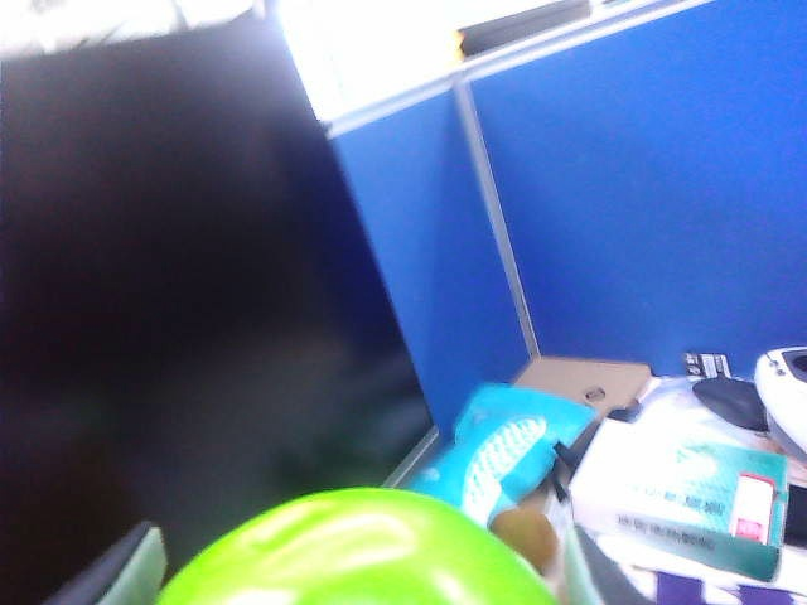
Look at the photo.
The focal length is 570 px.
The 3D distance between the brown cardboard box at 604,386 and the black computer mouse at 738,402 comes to 18.4 cm.
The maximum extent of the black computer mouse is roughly 7.9 cm.
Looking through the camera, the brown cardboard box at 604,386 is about 74.5 cm away.
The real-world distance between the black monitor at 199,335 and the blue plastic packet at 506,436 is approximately 40.5 cm.
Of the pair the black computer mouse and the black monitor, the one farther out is the black computer mouse.
